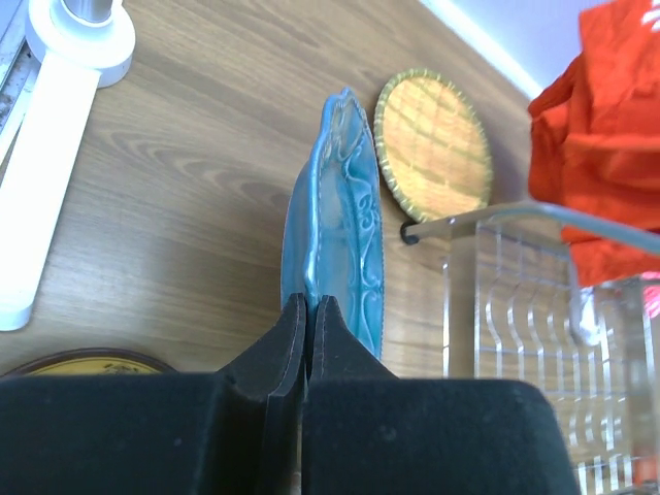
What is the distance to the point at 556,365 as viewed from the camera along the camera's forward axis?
54.1cm

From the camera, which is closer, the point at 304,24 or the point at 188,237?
the point at 188,237

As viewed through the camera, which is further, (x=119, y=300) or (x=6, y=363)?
(x=119, y=300)

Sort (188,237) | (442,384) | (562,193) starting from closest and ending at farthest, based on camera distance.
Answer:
(442,384)
(188,237)
(562,193)

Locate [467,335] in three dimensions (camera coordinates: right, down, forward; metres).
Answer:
(0.115, 0.071, 0.344)

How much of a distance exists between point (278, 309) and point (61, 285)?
149 millimetres

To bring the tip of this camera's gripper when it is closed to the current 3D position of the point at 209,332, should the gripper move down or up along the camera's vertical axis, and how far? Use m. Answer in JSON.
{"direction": "down", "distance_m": 0.039}

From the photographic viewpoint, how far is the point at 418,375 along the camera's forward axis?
0.400 meters

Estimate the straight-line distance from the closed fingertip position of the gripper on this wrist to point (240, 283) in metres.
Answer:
0.174

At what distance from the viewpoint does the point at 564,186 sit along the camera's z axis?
0.416 m

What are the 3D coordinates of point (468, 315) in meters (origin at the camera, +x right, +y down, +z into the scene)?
(0.117, 0.054, 0.347)

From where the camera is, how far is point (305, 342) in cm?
10.8

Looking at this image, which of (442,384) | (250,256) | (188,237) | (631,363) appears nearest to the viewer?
(442,384)

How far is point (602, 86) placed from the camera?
1.137 feet

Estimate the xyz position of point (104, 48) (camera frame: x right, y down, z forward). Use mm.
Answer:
(-144, -128, 251)

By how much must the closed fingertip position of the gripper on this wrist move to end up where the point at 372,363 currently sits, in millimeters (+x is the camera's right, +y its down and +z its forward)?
(15, 4, -65)

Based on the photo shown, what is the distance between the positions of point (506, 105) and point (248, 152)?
1.353 ft

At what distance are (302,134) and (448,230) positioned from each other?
0.158 m

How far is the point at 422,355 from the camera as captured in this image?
0.406 m

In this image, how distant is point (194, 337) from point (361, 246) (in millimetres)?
151

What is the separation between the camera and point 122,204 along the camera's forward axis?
0.890ft

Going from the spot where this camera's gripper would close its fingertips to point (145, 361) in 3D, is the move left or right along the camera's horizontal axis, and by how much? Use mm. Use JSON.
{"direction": "left", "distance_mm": 112}

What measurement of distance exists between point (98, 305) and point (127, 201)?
7.2 cm

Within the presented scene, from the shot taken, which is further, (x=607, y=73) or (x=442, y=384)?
(x=607, y=73)

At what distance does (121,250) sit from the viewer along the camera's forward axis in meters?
0.267

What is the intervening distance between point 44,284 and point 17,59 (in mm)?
144

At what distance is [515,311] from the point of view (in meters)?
0.504
